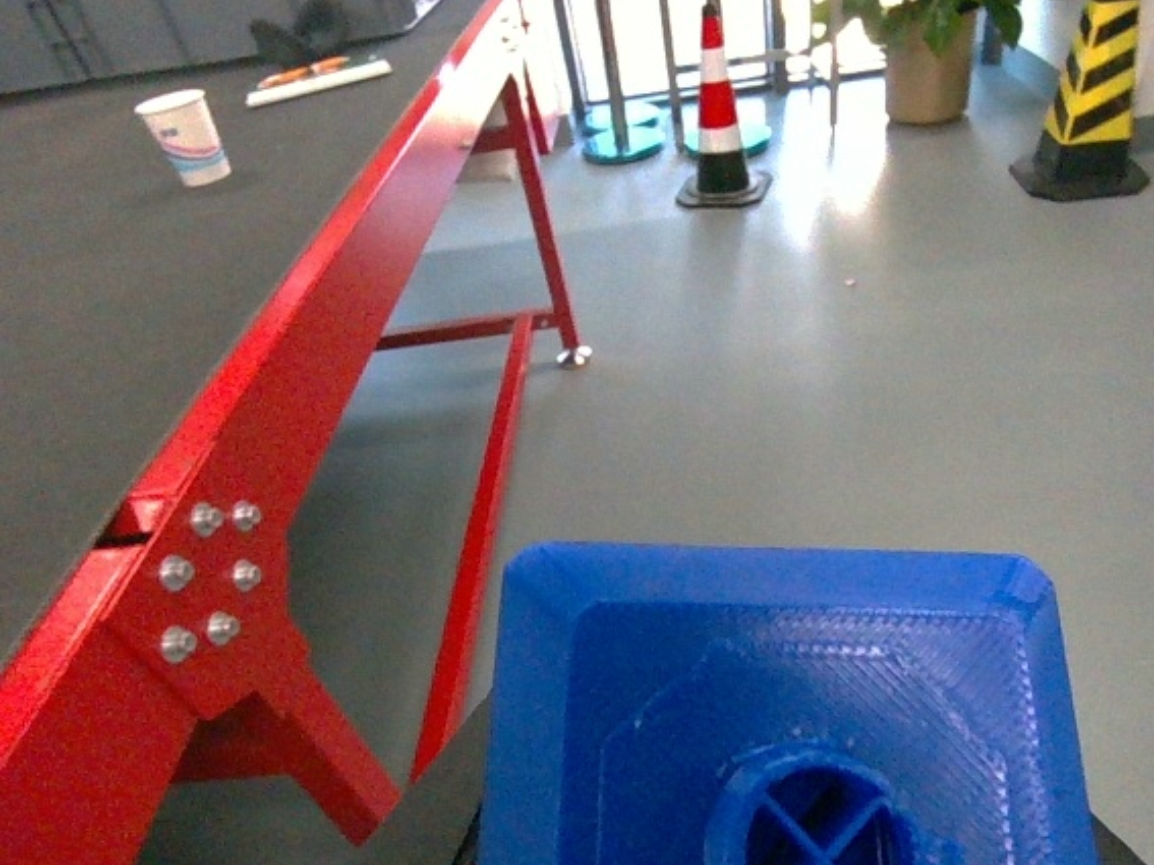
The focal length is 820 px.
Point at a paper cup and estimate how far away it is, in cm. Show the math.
Pixel: (182, 135)
Endpoints: (161, 148), (216, 128)
Apparent size = √((216 − 161)² + (148 − 128)²) = 59 px
Real size ≈ 6.5 cm
Depth = focal length × real size / apparent size = 820 × 6.5 / 59 = 90.3 cm
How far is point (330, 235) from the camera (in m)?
0.789
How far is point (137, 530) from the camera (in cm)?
46.8
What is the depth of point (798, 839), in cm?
6.3
